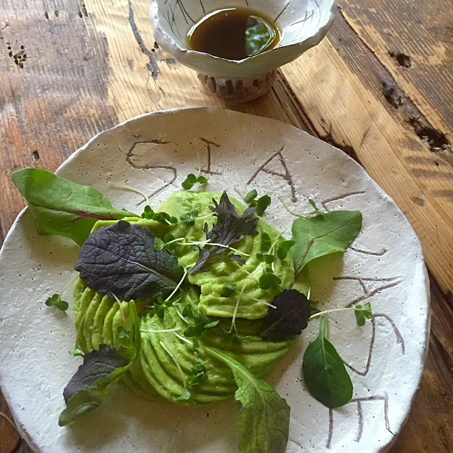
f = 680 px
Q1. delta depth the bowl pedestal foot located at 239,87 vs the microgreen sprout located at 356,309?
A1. 0.09 metres

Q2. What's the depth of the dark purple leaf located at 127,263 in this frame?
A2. 0.39 metres

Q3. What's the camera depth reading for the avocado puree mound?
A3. 0.39 metres

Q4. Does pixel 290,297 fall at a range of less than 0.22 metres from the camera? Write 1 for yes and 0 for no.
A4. 0

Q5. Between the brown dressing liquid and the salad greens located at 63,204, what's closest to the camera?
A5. The salad greens

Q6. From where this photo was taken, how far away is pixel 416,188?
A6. 0.47 metres

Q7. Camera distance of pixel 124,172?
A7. 0.45 metres

